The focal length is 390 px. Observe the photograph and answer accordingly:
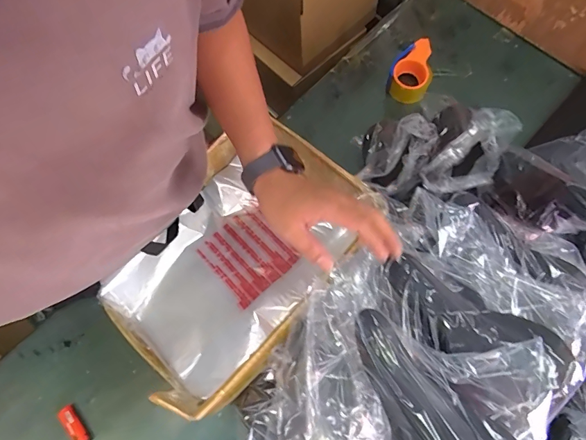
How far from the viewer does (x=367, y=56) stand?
0.938 m

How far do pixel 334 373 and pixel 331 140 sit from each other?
1.723 feet

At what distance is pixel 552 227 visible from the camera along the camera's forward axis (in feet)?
1.999

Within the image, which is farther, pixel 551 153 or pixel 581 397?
pixel 551 153

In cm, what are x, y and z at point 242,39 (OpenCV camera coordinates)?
(-5.8, -20.8, 45.4)

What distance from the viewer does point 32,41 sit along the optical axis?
0.201 metres

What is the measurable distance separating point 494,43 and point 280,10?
1.720 ft

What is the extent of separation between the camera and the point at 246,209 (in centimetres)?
75.6

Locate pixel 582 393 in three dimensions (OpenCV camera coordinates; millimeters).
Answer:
(412, 246, 539)

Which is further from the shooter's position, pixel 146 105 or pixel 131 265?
pixel 131 265

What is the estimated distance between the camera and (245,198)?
2.404 feet

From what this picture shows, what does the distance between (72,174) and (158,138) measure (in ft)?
0.262

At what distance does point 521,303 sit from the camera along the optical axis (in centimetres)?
52.4

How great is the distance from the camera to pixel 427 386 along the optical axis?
1.397ft

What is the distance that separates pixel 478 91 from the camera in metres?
0.938

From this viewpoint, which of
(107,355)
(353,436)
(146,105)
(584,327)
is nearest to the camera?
(146,105)

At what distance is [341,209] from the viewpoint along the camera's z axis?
427mm

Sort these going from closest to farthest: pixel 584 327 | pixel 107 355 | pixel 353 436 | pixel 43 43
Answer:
pixel 43 43, pixel 353 436, pixel 584 327, pixel 107 355

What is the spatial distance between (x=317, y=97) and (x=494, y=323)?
2.133ft

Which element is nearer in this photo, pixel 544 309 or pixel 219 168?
pixel 544 309

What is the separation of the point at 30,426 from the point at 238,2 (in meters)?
0.772

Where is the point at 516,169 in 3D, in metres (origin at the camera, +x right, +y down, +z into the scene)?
(0.378, -0.085, 0.646)

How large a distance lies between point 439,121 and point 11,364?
930 millimetres
